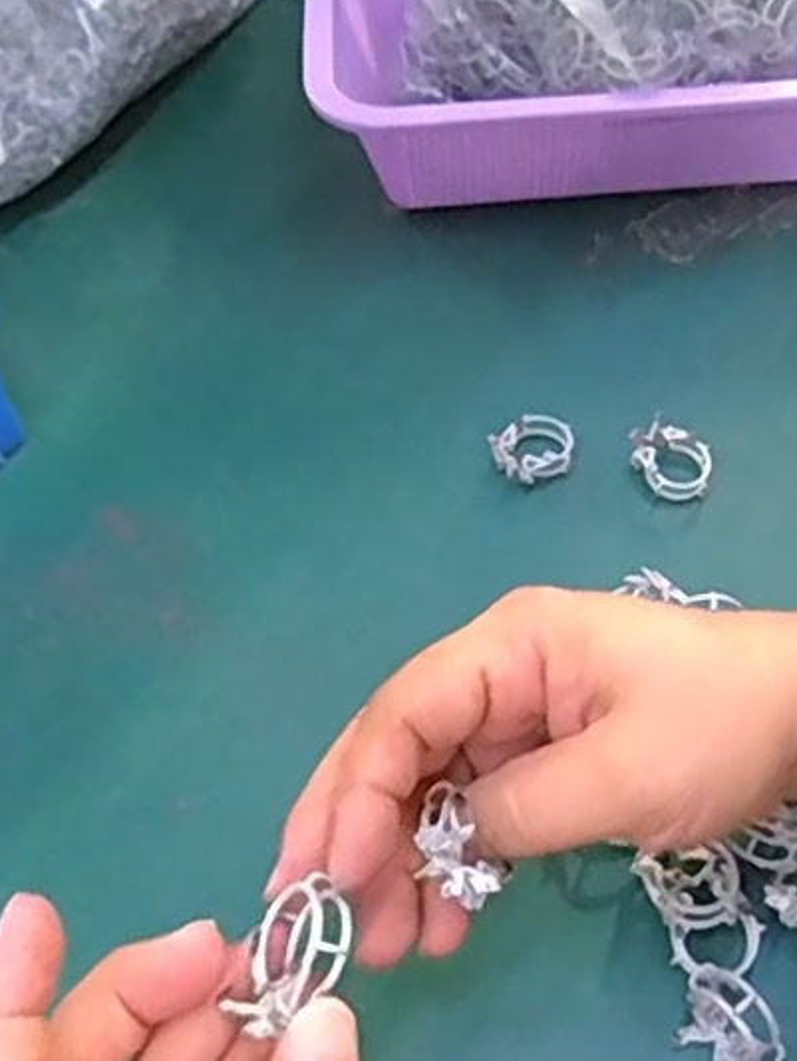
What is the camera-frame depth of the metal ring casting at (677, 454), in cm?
41.3
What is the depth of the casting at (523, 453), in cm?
41.8
